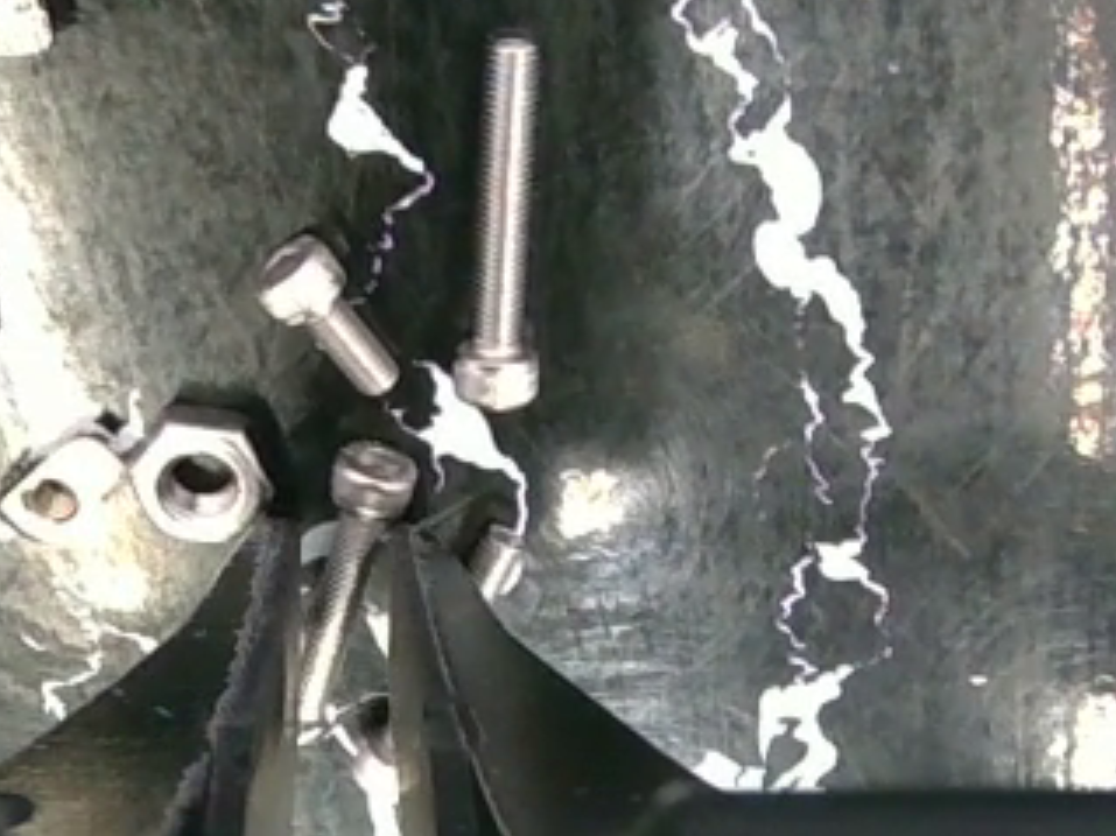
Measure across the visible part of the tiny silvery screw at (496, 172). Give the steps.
Physical size ≈ 3.6 cm
Edge pixels: (496, 36), (496, 411)
Size in pixels = 411 - 36 = 375 px
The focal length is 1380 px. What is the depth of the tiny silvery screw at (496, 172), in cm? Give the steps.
Depth = focal length * physical size / size in pixels = 1380 * 3.6 / 375 = 13.2 cm
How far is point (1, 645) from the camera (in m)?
0.16
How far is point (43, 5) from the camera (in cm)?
12.3
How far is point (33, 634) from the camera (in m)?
0.16
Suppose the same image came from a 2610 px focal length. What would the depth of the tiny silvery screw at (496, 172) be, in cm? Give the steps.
Depth = focal length * physical size / size in pixels = 2610 * 3.6 / 375 = 25.1 cm
